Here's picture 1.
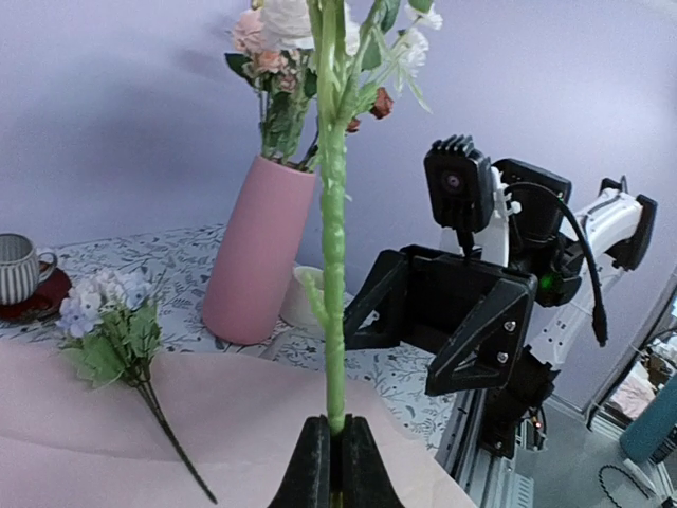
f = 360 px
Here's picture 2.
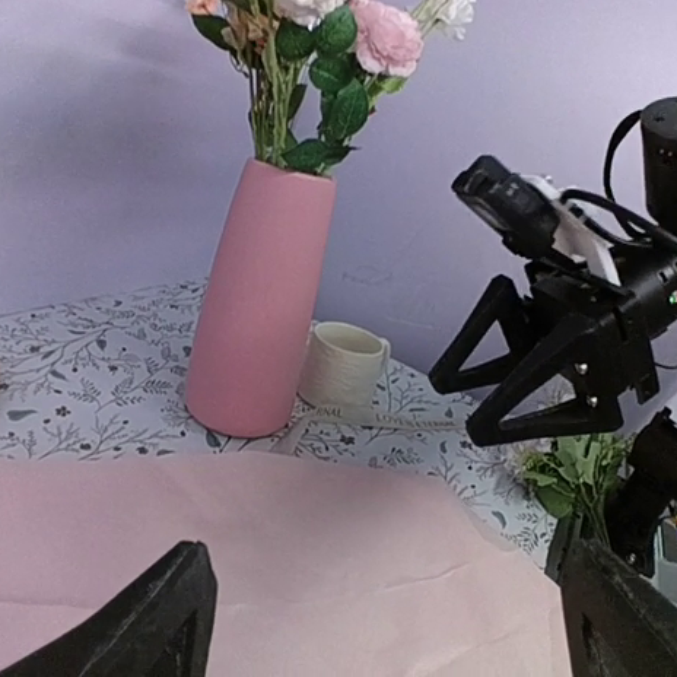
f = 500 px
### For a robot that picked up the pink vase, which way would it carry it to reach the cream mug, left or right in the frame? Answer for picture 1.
left

